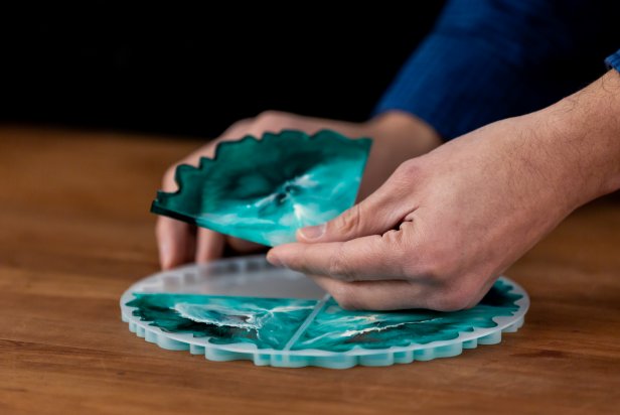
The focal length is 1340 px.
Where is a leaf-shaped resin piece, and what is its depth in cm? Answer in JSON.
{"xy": [270, 184], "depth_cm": 69.0}
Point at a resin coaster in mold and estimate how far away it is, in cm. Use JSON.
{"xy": [302, 319], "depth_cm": 61.9}
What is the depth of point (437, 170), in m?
0.608
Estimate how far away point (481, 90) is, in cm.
86.7
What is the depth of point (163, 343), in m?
0.599
